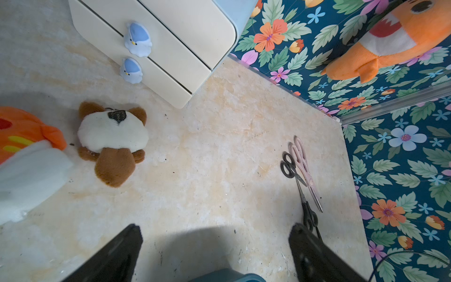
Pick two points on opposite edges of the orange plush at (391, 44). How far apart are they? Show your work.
Actual span ≈ 8.8 cm
Edges: (377, 22), (402, 62)
Apparent span = √((402 − 377)² + (62 − 22)²) = 47 px
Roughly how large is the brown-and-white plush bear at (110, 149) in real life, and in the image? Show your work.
Actual span ≈ 8.4 cm
Edges: (107, 184), (115, 110)
Apparent span = √((115 − 107)² + (184 − 110)²) = 74 px
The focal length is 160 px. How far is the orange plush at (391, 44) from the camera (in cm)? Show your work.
Depth = focal length × actual span / apparent span = 160 × 8.8 / 47 = 30.0 cm
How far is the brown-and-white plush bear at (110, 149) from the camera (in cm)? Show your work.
Depth = focal length × actual span / apparent span = 160 × 8.4 / 74 = 18.2 cm
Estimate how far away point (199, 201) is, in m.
0.261
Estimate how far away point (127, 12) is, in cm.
17.1
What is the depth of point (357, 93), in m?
0.581
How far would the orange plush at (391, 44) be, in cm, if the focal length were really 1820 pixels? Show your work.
Depth = focal length × actual span / apparent span = 1820 × 8.8 / 47 = 340.8 cm
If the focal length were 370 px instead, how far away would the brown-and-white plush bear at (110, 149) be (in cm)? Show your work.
Depth = focal length × actual span / apparent span = 370 × 8.4 / 74 = 42.0 cm
